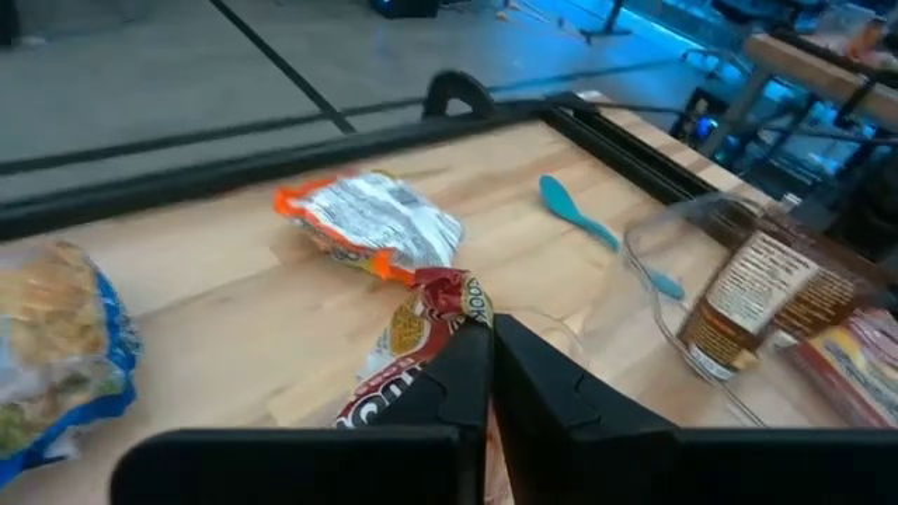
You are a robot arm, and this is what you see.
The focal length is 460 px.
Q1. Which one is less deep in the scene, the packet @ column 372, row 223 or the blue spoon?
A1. the packet

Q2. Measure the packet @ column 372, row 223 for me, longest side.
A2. around 13.6 cm

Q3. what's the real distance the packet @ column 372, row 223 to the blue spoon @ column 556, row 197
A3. around 22.2 cm

